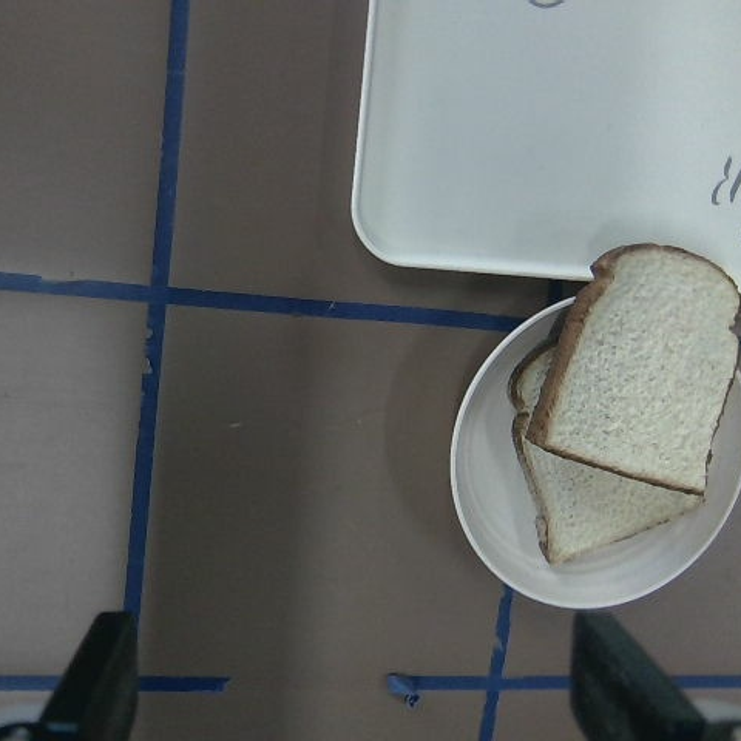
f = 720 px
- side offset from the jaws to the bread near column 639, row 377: 18.4cm to the right
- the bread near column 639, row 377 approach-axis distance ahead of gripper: 25.6cm
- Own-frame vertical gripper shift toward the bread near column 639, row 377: up
